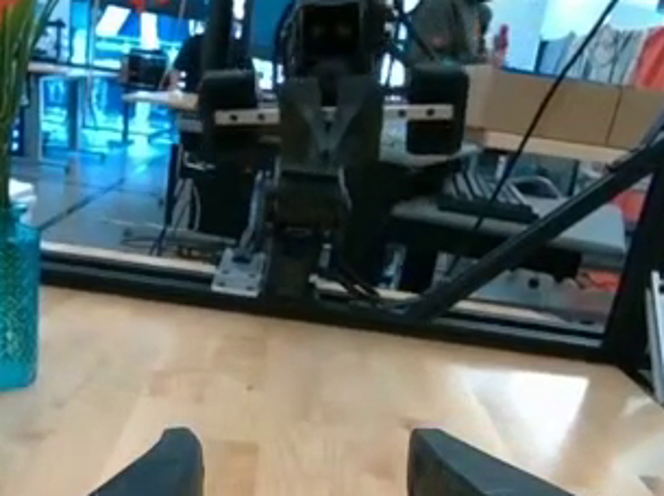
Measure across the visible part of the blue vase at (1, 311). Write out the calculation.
Actual size ≈ 12.6 cm
Opposite edges: (1, 216), (1, 390)
Size in pixels = 390 − 216 = 174 px
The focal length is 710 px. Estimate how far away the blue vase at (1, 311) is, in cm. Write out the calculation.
Depth = focal length × actual size ÷ size in pixels = 710 × 12.6 ÷ 174 = 51.4 cm
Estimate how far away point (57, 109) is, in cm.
420.3
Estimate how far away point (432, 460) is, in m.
0.10
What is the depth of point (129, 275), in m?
0.78
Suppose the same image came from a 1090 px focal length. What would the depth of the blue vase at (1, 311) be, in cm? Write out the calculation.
Depth = focal length × actual size ÷ size in pixels = 1090 × 12.6 ÷ 174 = 78.9 cm
